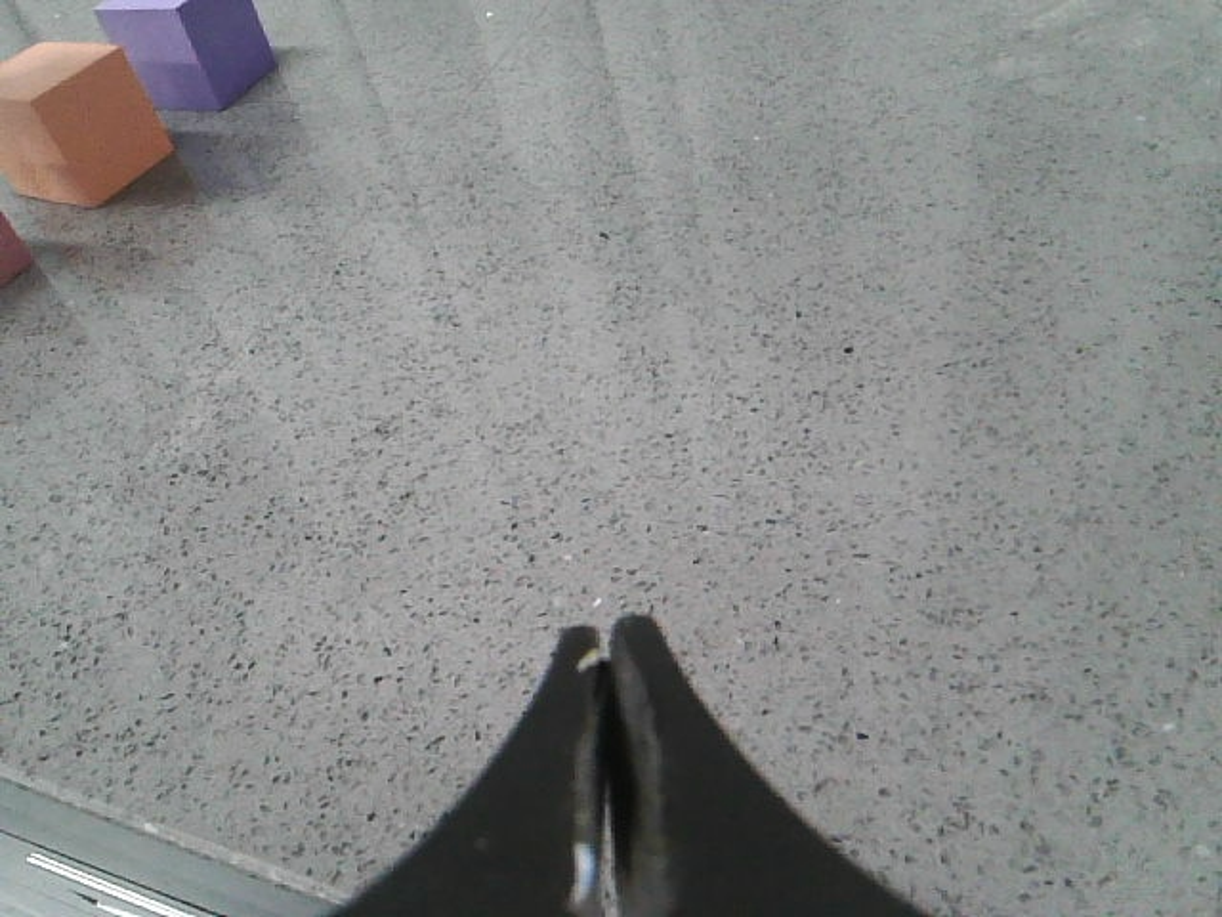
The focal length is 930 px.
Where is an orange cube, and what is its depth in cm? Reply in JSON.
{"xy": [83, 132], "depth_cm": 47.2}
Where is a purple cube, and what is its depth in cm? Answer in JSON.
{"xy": [197, 52], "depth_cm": 53.5}
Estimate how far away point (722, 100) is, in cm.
45.3
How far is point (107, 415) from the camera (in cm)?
36.3
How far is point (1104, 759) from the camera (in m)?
0.203
